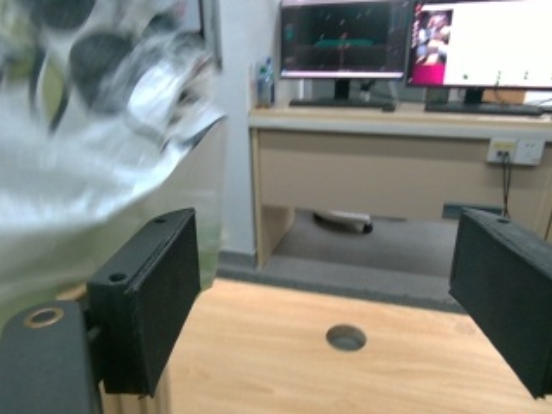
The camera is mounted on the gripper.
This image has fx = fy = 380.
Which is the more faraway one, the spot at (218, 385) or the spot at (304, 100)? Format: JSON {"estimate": "spot at (304, 100)"}
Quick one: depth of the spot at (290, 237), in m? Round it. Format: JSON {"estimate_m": 2.1}
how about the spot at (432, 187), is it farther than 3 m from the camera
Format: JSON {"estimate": false}
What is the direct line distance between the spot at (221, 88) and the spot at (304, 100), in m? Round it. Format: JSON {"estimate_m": 0.4}
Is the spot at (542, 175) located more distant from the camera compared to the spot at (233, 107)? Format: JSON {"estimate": false}
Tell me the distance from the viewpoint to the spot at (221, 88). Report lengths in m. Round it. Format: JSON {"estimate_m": 1.5}
